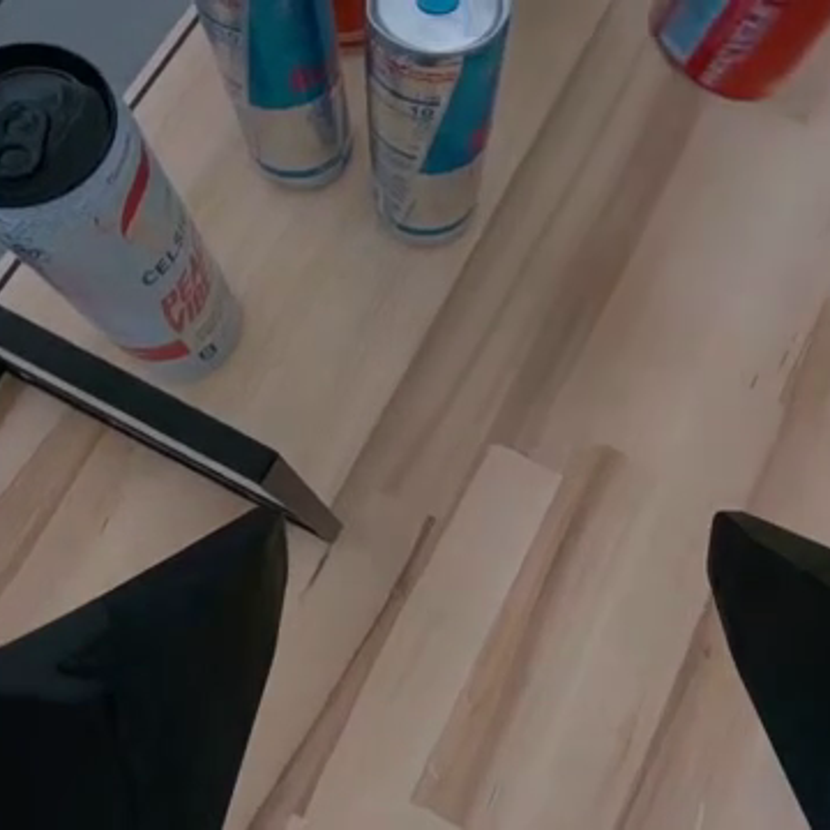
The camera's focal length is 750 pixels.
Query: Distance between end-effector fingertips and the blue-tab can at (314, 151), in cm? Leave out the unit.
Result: 29.7
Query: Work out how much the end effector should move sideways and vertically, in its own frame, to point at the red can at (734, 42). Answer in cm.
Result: 10.4 to the right, then 9.7 up
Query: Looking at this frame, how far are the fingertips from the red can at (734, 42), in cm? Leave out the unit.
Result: 27.6
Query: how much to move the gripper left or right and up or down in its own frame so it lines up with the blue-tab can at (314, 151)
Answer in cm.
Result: 7.6 to the left, then 5.6 up
